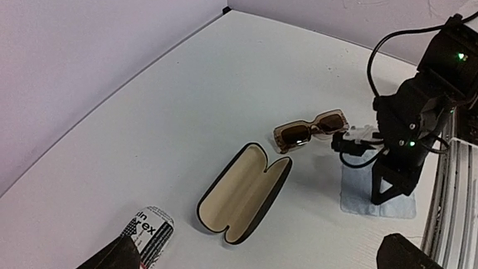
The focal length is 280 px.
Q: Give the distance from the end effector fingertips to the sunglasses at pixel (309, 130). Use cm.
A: Roughly 42.3 cm.
